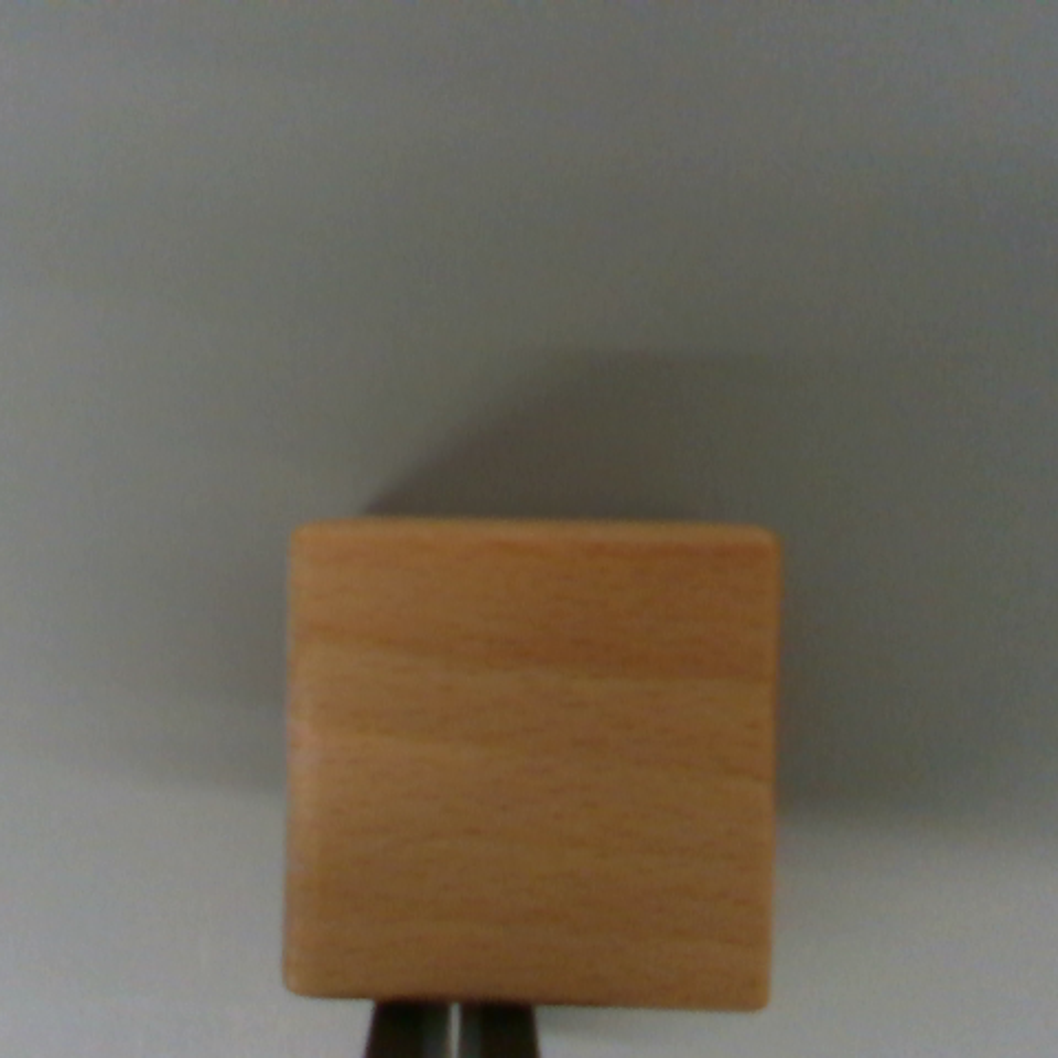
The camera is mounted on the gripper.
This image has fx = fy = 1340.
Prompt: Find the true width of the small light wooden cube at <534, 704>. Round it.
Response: 4 cm

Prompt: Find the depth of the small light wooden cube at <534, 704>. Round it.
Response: 12 cm

